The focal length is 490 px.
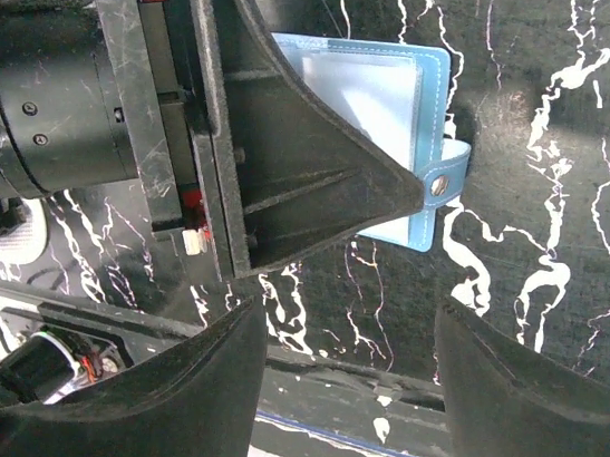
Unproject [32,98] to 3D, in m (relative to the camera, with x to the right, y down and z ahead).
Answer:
(-0.077, -0.037, 0.146)

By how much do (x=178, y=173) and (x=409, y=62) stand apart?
4.45 inches

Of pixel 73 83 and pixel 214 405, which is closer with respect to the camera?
pixel 214 405

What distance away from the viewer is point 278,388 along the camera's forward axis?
411 mm

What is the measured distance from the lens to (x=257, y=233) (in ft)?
0.55

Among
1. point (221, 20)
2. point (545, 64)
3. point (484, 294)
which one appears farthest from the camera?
point (484, 294)

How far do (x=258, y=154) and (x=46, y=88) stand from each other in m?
0.06

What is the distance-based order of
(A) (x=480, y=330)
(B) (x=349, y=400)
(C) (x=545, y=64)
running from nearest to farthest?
(A) (x=480, y=330), (C) (x=545, y=64), (B) (x=349, y=400)

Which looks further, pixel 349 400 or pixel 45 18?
pixel 349 400

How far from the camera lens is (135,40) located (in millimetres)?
135

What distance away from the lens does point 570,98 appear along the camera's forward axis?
7.50 inches

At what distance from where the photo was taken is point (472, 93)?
0.688ft

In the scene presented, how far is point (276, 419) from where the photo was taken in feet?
1.42

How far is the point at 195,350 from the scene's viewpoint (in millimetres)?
100

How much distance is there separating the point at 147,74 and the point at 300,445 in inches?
15.10

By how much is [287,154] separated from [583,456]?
12.6cm

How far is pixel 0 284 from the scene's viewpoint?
0.57 m

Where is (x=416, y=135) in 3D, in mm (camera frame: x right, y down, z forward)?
(51, -42, 217)

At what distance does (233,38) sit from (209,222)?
52 millimetres

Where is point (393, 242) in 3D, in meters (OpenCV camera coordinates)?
(0.050, 0.008, 0.268)

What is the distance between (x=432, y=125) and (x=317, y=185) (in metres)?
0.08

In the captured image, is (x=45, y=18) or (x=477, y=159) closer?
(x=45, y=18)

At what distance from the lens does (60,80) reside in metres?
0.15
